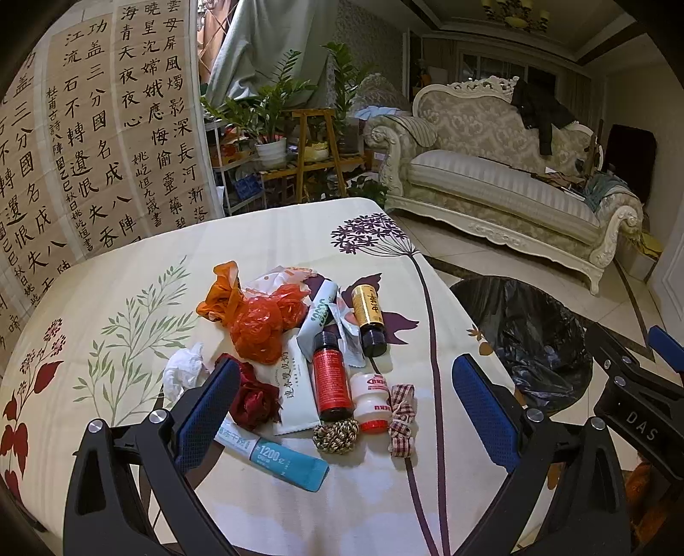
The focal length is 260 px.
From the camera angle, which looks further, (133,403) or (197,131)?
(197,131)

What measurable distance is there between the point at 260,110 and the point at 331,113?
33.1 centimetres

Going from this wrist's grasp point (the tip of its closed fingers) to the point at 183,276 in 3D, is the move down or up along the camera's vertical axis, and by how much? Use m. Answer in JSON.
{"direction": "up", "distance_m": 0.049}

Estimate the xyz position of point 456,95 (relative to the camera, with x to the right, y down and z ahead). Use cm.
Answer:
(89.0, -153.5, 154.5)

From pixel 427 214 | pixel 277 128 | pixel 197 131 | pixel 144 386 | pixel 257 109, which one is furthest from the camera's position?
pixel 427 214

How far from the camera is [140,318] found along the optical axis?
0.25 m

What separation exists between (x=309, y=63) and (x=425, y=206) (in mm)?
1164

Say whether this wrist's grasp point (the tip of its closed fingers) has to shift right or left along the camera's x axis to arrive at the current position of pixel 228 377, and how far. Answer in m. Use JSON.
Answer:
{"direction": "left", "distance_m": 0.048}

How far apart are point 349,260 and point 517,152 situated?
6.426 ft

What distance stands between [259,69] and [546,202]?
1.74 metres

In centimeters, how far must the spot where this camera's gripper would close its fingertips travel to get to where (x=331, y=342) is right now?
7.6

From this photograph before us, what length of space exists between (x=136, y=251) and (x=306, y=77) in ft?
4.76

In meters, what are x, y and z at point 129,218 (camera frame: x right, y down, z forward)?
(-0.780, -0.249, 0.685)

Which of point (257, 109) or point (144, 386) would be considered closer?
point (144, 386)

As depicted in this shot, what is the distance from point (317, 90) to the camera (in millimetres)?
1349

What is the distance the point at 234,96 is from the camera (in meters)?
0.92

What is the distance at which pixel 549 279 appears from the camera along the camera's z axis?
1.24 metres

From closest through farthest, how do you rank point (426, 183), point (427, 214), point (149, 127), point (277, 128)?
point (149, 127) < point (277, 128) < point (426, 183) < point (427, 214)

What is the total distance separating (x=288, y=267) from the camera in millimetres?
313

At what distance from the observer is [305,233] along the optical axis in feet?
1.23

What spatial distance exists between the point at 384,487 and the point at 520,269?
158.5 cm

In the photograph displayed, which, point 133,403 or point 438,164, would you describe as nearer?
point 133,403

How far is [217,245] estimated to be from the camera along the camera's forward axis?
14.21 inches

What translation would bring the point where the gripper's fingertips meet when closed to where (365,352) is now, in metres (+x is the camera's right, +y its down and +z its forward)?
(0.017, 0.018, 0.078)

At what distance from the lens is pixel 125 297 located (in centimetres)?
27.5

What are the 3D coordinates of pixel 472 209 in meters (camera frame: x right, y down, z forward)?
(0.759, -0.462, 1.387)

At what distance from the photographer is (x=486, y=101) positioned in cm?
142.7
